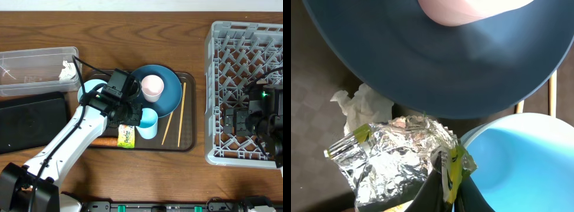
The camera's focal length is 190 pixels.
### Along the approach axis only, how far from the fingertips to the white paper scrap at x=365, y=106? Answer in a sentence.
Counting only the direction the gripper points, the white paper scrap at x=365, y=106 is ahead of the jaw tips by 4.8 centimeters.

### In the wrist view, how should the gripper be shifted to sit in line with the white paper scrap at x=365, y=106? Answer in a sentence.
The horizontal and vertical correction to target the white paper scrap at x=365, y=106 is 5.5 centimeters left and 1.4 centimeters up.

